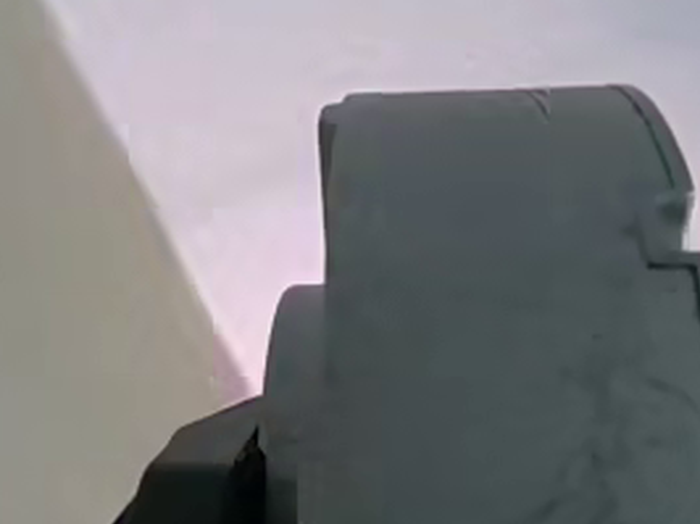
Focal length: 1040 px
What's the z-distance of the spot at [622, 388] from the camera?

7.1 centimeters

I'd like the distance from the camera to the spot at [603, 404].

7.0 centimeters

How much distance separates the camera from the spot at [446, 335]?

7.4 centimeters

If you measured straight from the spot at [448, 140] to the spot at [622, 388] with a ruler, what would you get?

2.7 centimeters

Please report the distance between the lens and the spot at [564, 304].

7.5 centimeters

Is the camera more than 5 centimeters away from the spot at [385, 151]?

yes

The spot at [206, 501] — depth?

7.4 centimeters

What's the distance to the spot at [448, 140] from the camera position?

8.8 centimeters

